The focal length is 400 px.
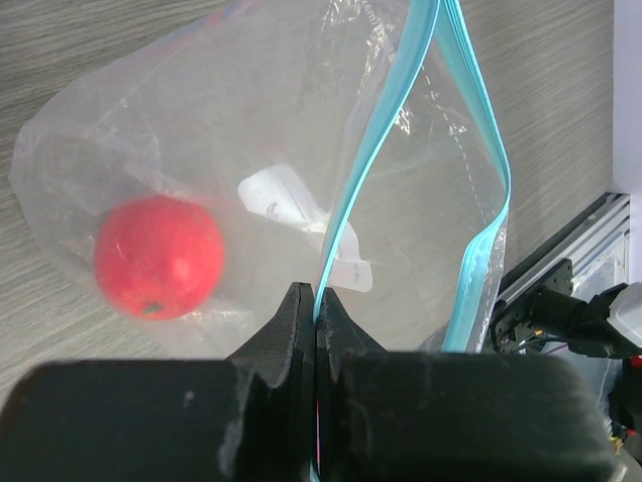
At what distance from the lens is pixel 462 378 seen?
3.3 centimetres

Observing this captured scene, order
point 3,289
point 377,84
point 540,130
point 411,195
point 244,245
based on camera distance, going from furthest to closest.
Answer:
point 540,130 > point 411,195 > point 377,84 > point 244,245 > point 3,289

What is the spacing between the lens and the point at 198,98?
28.9 centimetres

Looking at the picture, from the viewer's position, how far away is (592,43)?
549 millimetres

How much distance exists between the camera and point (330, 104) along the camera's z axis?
13.73 inches

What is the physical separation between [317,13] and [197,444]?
358 mm

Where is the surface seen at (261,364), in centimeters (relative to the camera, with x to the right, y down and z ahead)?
(-1.2, 2.4, 7.7)

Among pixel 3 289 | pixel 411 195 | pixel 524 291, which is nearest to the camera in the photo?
pixel 3 289

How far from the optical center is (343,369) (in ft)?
0.135

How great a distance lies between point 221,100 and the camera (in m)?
0.298

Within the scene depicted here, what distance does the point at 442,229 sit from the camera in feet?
1.513

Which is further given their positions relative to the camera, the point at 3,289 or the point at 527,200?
the point at 527,200

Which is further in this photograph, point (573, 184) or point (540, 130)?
point (573, 184)

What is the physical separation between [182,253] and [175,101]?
11.0cm

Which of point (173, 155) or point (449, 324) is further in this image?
point (449, 324)

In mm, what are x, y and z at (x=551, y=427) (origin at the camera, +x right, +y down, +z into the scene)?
(18, 15, 31)

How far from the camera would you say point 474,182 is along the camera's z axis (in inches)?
18.91

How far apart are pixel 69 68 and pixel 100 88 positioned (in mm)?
19

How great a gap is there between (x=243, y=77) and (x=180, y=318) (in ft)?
0.641

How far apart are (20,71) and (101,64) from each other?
0.044 meters

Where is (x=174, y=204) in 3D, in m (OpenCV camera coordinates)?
(-0.110, -0.027, 0.296)

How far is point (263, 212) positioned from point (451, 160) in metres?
0.237

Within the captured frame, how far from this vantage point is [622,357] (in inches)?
18.82
